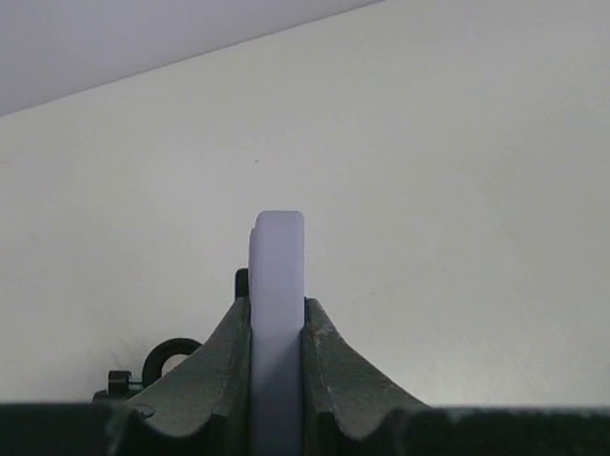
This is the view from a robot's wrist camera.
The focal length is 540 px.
- what's the real distance the surface at (x=317, y=154) to the surface at (x=280, y=244)
[inches] Digits only.
= 13.3
- Compute the depth of the surface at (x=317, y=154) in camera coordinates. [inches] Digits only.
= 18.0
- Camera distance of the surface at (x=433, y=256)? [inches] Digits only.
= 17.0
- From this vantage point, how far off is the surface at (x=211, y=262)? [inches] Digits only.
= 15.9
- What's the z-distance of the surface at (x=280, y=244) from the camera? [inches] Digits only.
= 4.9
- Let me know the depth of the surface at (x=392, y=385). [inches] Digits only.
= 3.4
- How far apart, point to point, are the surface at (x=25, y=322) and the surface at (x=392, y=385)? [inches] Digits only.
= 13.8
